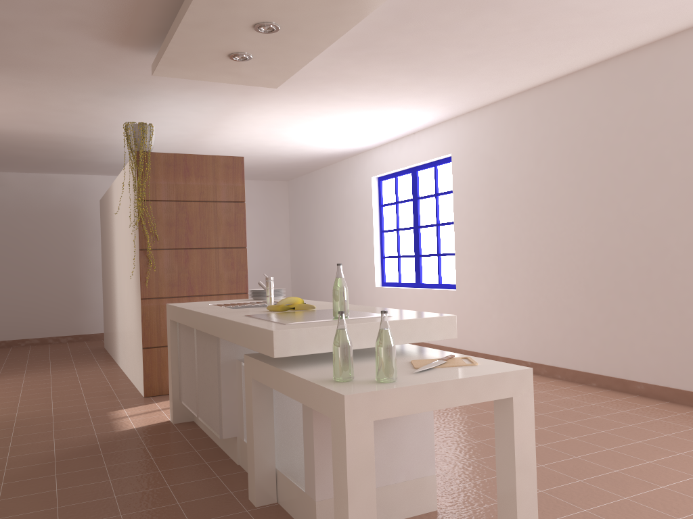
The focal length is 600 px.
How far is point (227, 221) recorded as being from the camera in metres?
5.19

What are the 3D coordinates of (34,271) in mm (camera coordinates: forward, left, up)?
(8707, 4521, -172)

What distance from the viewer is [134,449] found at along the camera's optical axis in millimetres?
3458

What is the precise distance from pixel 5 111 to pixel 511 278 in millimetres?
4815

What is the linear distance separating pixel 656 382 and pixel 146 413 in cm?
364

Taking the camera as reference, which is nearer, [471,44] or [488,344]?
[471,44]

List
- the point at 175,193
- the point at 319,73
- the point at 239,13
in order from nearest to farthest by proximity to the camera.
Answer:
1. the point at 239,13
2. the point at 319,73
3. the point at 175,193

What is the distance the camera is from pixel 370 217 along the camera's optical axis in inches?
310

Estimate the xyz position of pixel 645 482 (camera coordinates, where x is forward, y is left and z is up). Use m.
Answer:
(2.70, -1.34, -1.01)

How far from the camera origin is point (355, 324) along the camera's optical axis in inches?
91.7

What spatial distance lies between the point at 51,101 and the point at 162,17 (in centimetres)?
218

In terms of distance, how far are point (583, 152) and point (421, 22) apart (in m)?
1.87

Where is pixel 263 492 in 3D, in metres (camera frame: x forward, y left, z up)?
(2.59, 0.36, -1.01)

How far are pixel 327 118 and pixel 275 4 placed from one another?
302 centimetres

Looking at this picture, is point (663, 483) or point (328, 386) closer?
point (328, 386)

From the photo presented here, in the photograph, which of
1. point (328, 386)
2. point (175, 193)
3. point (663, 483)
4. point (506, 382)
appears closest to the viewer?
point (328, 386)

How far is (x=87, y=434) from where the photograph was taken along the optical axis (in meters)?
3.81

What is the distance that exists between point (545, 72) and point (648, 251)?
1622 mm

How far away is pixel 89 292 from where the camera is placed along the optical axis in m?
9.02

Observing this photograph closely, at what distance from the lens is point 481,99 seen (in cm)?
550

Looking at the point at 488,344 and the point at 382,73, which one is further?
the point at 488,344

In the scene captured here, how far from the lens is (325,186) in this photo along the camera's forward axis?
29.9ft

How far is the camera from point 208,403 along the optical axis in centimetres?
330
